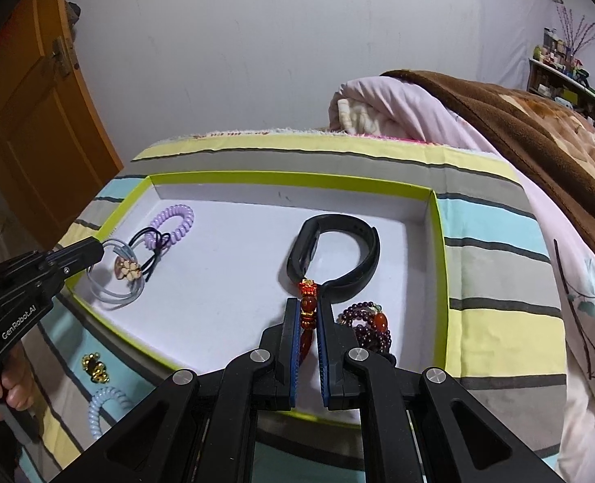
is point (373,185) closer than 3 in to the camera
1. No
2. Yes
1
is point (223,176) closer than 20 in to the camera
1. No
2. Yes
2
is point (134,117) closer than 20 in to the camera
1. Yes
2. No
2
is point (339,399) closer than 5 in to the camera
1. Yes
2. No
1
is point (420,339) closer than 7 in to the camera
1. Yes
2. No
1
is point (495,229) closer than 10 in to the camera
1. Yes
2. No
1
